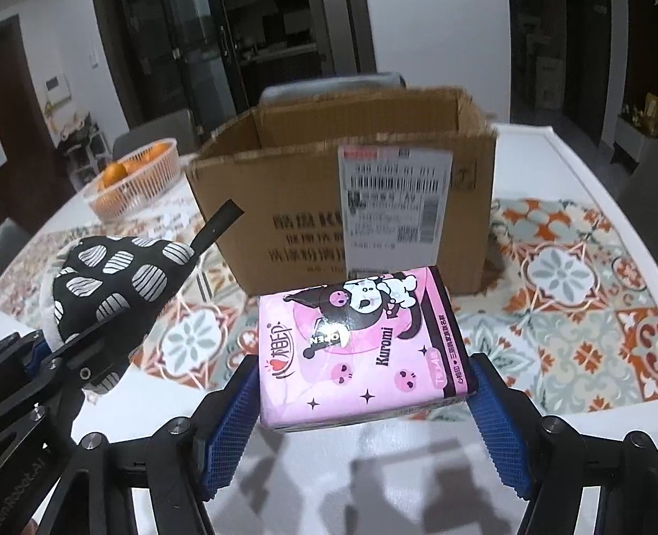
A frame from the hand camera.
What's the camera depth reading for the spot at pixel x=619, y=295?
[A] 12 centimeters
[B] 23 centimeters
[B]
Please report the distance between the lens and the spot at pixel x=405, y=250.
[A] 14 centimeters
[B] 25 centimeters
[B]
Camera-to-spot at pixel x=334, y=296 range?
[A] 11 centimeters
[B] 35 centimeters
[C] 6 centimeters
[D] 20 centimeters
[A]
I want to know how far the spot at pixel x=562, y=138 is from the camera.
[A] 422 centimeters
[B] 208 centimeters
[B]
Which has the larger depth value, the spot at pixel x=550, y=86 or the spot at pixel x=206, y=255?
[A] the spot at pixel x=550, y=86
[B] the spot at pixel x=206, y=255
[A]
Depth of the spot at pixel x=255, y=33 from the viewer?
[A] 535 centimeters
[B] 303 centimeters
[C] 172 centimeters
[B]
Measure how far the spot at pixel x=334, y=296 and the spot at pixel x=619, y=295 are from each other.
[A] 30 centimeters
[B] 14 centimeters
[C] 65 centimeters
[A]
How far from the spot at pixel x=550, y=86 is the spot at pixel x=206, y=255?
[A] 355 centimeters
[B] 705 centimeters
[A]
